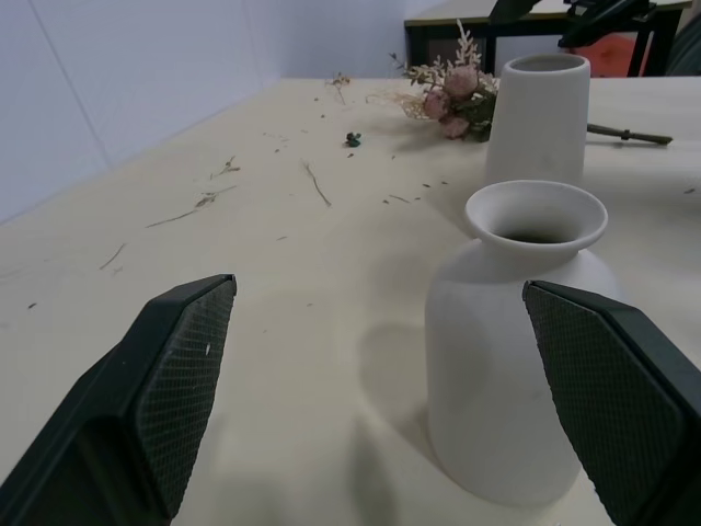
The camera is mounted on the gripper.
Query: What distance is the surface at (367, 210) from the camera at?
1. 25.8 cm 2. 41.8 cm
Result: 2
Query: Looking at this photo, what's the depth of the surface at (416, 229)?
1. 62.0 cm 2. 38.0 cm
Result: 2
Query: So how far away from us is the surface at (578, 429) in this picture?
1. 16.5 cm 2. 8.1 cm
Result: 2
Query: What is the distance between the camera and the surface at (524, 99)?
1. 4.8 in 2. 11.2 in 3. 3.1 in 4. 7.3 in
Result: 2
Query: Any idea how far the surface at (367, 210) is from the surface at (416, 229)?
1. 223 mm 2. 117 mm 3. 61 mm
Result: 3
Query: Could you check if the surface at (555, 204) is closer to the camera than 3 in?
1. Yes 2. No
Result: 2
